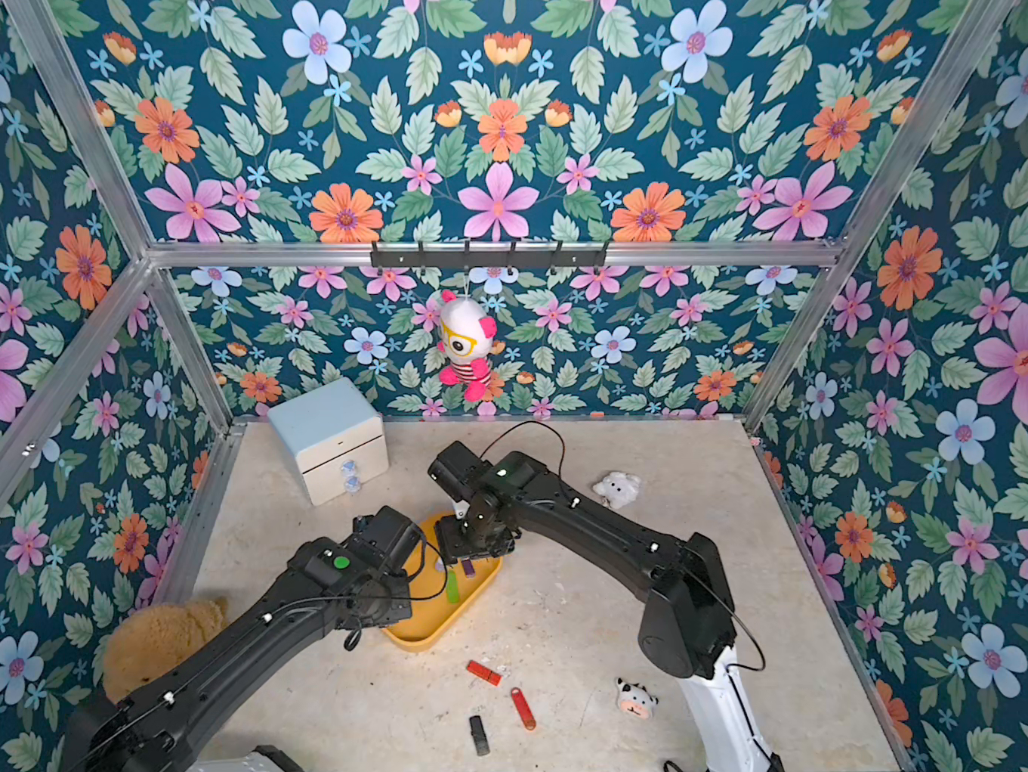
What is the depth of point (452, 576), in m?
0.995
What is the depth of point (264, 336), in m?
1.102
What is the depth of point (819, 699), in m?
0.855
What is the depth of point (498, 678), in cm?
86.9
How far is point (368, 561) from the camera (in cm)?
61.5
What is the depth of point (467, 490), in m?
0.707
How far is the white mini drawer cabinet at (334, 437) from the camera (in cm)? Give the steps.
Actual span ≈ 20.0 cm
Edge pixels: (311, 390), (358, 484)
Span in pixels = √((358 − 311)² + (484 − 390)²) = 105 px
Focal length ≈ 550 px
Distance = focal length × actual span / span in pixels = 550 × 20.0 / 105 = 104.8 cm
